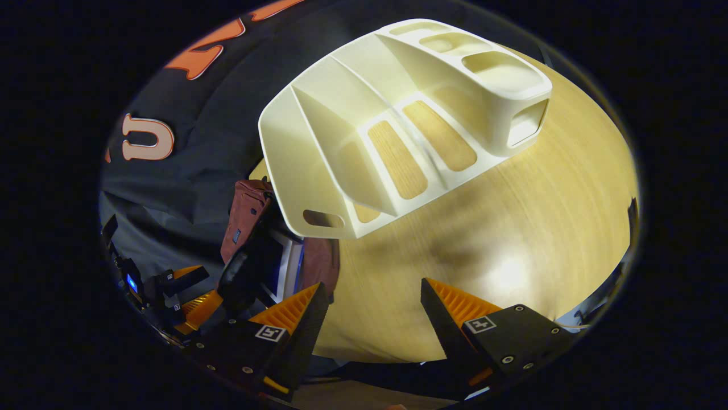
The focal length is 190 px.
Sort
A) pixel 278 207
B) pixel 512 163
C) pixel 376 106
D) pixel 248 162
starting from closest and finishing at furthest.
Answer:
pixel 512 163 → pixel 376 106 → pixel 278 207 → pixel 248 162

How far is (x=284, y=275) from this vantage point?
1.035 ft

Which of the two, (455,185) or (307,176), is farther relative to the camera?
(307,176)

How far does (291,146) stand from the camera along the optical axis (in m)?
0.286

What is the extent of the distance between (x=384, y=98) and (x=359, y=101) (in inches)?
1.85

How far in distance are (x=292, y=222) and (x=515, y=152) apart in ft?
1.024

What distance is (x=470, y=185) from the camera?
222 mm

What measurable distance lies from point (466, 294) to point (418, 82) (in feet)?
1.114

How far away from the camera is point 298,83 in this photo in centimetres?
20.2

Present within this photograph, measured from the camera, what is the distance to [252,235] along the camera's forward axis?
301 millimetres

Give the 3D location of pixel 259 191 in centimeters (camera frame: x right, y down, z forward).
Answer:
(-22.1, -4.7, 34.0)

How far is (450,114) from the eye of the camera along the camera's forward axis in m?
0.234

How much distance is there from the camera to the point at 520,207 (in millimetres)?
175

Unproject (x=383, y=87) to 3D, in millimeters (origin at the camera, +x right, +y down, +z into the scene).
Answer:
(32, -243, 253)

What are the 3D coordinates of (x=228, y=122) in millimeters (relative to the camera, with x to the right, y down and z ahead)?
(-389, -284, 354)

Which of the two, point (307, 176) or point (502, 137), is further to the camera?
point (307, 176)

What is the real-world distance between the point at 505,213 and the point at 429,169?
5.30 inches

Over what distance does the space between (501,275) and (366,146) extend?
0.329 m

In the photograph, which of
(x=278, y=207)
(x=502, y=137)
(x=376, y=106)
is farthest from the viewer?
(x=278, y=207)

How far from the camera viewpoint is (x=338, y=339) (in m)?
0.317

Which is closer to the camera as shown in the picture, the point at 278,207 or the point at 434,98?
the point at 434,98

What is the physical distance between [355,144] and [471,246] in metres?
0.261

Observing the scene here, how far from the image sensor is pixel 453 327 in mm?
69
